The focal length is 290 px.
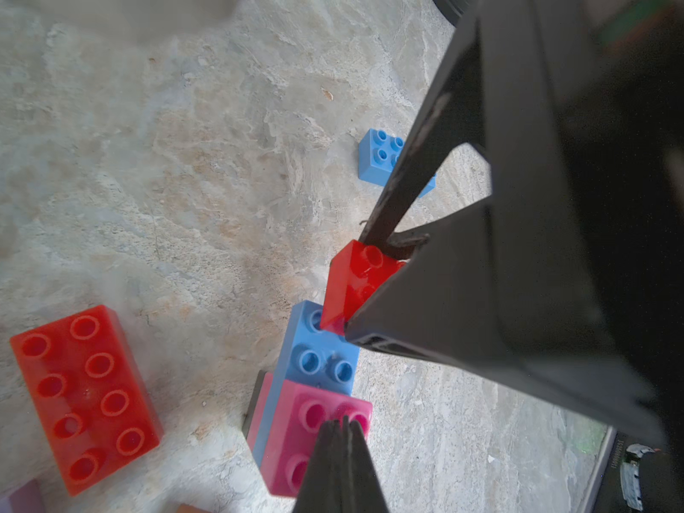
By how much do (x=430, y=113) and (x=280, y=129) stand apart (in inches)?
5.99

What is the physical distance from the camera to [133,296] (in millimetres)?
139

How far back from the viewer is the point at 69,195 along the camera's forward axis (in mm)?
139

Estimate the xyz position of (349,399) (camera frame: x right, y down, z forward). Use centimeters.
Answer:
(0.3, 4.9, 10.2)

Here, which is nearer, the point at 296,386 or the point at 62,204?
the point at 296,386

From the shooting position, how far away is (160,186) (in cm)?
15.7

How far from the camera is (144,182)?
154 mm

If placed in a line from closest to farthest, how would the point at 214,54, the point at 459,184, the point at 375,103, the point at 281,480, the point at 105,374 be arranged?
the point at 281,480 < the point at 105,374 < the point at 214,54 < the point at 375,103 < the point at 459,184

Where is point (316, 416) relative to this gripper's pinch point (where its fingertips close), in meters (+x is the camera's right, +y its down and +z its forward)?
(-0.010, -0.002, 0.005)

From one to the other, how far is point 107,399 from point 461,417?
21.3cm

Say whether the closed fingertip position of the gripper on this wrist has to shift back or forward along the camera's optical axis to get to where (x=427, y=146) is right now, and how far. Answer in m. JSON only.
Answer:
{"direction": "back", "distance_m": 0.017}

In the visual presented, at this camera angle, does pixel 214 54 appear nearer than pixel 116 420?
No

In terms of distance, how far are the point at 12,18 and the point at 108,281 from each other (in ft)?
0.437

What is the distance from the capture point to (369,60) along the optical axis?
25.7 cm

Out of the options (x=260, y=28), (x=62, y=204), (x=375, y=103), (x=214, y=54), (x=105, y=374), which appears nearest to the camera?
(x=105, y=374)

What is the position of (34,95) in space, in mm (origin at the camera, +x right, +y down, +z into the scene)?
(-149, -73, 143)

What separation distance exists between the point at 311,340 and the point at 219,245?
0.084m

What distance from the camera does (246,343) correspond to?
0.155 meters

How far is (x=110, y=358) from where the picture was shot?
0.381ft

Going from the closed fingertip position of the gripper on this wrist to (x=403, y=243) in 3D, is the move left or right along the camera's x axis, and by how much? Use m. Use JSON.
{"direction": "right", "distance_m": 0.023}

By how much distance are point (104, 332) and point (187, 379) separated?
1.59 inches

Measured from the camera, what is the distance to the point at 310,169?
0.663 feet

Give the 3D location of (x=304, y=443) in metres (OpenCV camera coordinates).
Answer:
(-0.013, 0.059, 0.094)

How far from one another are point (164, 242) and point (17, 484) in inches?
4.08

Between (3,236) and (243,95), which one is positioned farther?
(243,95)

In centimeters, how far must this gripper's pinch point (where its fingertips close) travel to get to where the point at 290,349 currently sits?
3.3

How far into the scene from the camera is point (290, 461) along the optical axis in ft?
0.301
